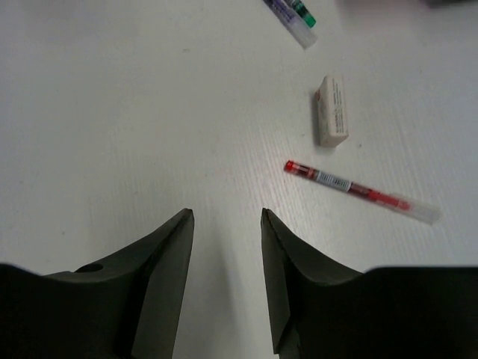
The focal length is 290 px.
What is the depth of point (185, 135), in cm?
26.6
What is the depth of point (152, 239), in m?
0.102
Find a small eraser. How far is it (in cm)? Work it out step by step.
Location: (331, 95)
Edges: (329, 75), (334, 145)
Span in pixels = √((334 - 329)² + (145 - 75)²) = 70 px
True span ≈ 5.9 cm
Distance from the camera = focal length × true span / span in pixels = 290 × 5.9 / 70 = 24.4 cm
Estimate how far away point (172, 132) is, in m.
0.267
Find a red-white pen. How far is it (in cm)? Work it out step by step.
Location: (423, 212)
Edges: (285, 166), (438, 217)
Span in pixels = √((438 - 285)² + (217 - 166)²) = 161 px
True span ≈ 14.4 cm
Distance from the camera = focal length × true span / span in pixels = 290 × 14.4 / 161 = 25.9 cm
